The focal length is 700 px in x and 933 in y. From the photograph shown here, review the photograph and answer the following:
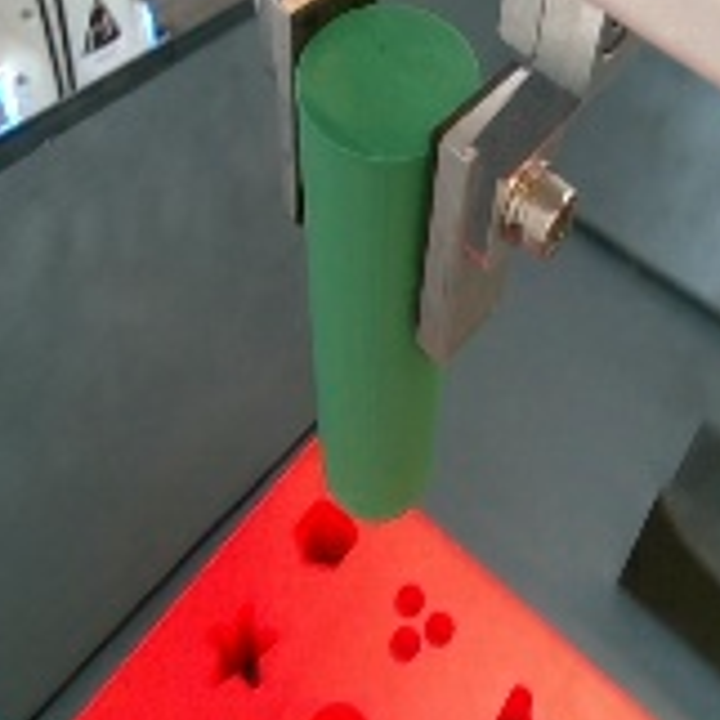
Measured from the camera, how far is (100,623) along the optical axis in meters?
0.409

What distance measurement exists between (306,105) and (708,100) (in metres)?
0.577

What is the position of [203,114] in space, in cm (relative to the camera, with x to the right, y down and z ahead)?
(-10.4, -12.3, 46.7)

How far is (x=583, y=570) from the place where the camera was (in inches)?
18.04

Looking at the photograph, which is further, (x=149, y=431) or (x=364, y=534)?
(x=149, y=431)

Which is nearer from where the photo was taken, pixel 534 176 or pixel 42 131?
pixel 534 176

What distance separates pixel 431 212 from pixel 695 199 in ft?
1.798

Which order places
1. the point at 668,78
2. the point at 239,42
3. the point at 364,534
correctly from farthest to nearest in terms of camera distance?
the point at 668,78 > the point at 239,42 > the point at 364,534

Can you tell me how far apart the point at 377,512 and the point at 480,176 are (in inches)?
3.88

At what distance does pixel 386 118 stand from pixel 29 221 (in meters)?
0.342

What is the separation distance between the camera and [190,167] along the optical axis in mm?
459

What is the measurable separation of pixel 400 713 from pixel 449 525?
136 millimetres

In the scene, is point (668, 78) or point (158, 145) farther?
point (668, 78)

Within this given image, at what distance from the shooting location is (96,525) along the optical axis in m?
0.411

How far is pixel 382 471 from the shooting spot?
17.8 centimetres

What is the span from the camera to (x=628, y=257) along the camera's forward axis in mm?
620

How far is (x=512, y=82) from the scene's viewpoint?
0.112m

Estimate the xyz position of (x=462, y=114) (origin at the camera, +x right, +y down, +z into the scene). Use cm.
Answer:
(1.7, -3.0, 11.5)

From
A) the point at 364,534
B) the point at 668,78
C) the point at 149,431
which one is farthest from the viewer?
the point at 668,78

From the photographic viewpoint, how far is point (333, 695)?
13.97 inches

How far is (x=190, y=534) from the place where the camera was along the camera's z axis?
0.445m

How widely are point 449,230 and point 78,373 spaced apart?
0.346 metres

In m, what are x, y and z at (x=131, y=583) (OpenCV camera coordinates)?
(-0.140, 0.103, 0.422)
